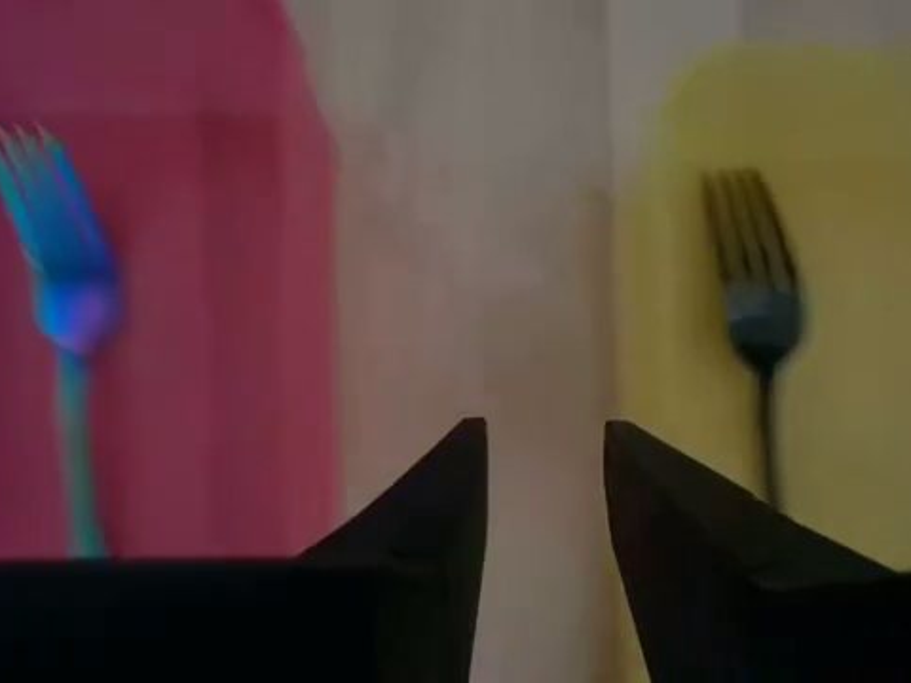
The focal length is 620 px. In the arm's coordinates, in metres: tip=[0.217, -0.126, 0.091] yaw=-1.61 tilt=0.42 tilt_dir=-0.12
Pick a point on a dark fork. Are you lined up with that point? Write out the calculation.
Dark fork: at (762, 293)
Going straight down, the gripper lands at: (523, 423)
Offset right in the image ~ 0.079 m
Offset up in the image ~ 0.043 m
Image right, in the arm's axes = (cos(yaw), sin(yaw)) = (cos(-1.61), sin(-1.61)) = (-0.039, -0.999)
Image up, in the arm's axes = (-sin(yaw), cos(yaw)) = (0.999, -0.039)
Move = offset right * image right + offset up * image up = 0.079 * (-0.039, -0.999) + 0.043 * (0.999, -0.039) = (0.040, -0.081) m
Target = tip + move = (0.217, -0.126) + (0.040, -0.081) = (0.257, -0.207) m
Length of the move = sqrt(0.040**2 + (-0.081)**2) = 0.090 m
Lined up (within 0.02 m)? 0.090 >= 0.02, so no
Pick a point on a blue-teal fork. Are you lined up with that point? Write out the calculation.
Blue-teal fork: at (74, 277)
Going straight down, the gripper lands at: (523, 423)
Offset right in the image ~ -0.149 m
Offset up in the image ~ 0.049 m
Image right, in the arm's axes = (cos(yaw), sin(yaw)) = (cos(-1.61), sin(-1.61)) = (-0.039, -0.999)
Image up, in the arm's axes = (-sin(yaw), cos(yaw)) = (0.999, -0.039)
Move = offset right * image right + offset up * image up = -0.149 * (-0.039, -0.999) + 0.049 * (0.999, -0.039) = (0.055, 0.147) m
Target = tip + move = (0.217, -0.126) + (0.055, 0.147) = (0.272, 0.021) m
Length of the move = sqrt(0.055**2 + 0.147**2) = 0.157 m
Lined up (within 0.02 m)? 0.157 >= 0.02, so no
